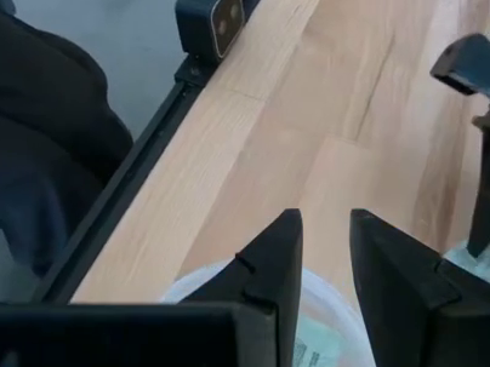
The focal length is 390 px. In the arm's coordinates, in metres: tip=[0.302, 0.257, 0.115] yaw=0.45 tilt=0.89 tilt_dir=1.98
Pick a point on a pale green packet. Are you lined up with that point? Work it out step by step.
Pale green packet: at (317, 340)
Spot straight below the gripper: (295, 305)
Gap right in the picture ≈ 0.010 m
Gap up in the picture ≈ -0.018 m
Picture right, in the arm's axes = (cos(yaw), sin(yaw)) = (cos(0.45), sin(0.45)) = (0.900, 0.435)
Picture up, in the arm's axes = (-sin(yaw), cos(yaw)) = (-0.435, 0.900)
Move = gap right * picture right + gap up * picture up = 0.010 * (0.900, 0.435) + (-0.018) * (-0.435, 0.900) = (0.017, -0.012) m
Goal = tip + move = (0.302, 0.257) + (0.017, -0.012) = (0.319, 0.245) m
Distance to move = sqrt(0.017^2 + (-0.012)^2) = 0.021 m
Lined up (within 0.02 m)? 0.021 >= 0.02, so no
